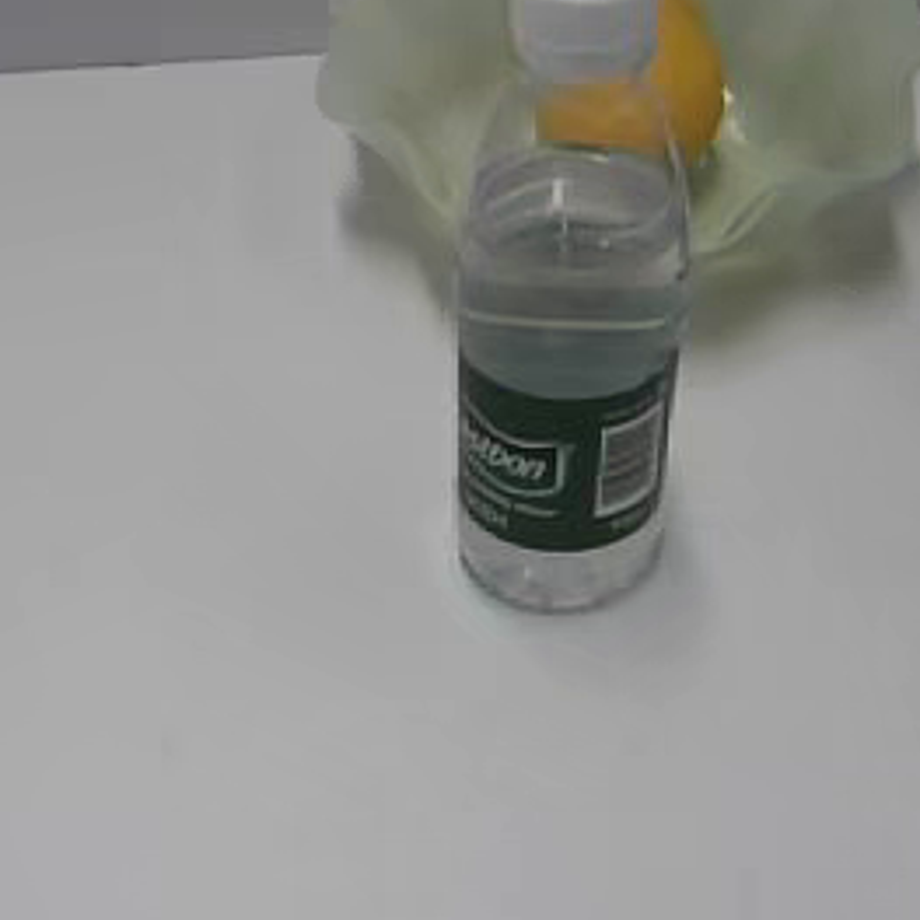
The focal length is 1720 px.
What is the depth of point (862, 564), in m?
0.49
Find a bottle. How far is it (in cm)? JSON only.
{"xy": [575, 229], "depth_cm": 40.3}
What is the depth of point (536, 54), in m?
0.38
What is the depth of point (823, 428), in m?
0.53
